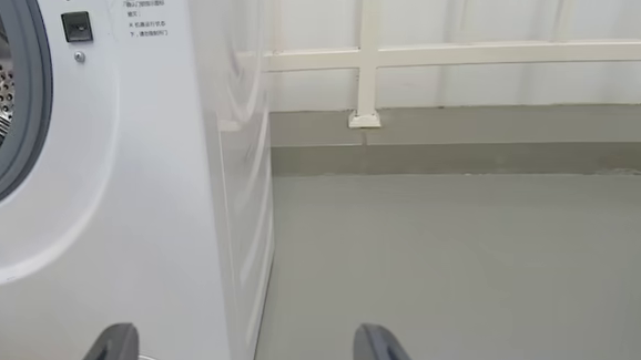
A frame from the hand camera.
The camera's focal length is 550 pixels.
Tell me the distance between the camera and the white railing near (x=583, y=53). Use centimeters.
121.8 cm
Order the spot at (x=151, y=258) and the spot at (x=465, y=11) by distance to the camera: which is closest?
the spot at (x=151, y=258)
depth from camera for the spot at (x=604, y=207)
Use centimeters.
110.5 cm
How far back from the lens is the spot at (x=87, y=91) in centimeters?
42.7 cm
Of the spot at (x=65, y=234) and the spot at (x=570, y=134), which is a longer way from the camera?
the spot at (x=570, y=134)
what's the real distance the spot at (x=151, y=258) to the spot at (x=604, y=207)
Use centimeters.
91.7 cm
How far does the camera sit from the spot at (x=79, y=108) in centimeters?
43.3 cm
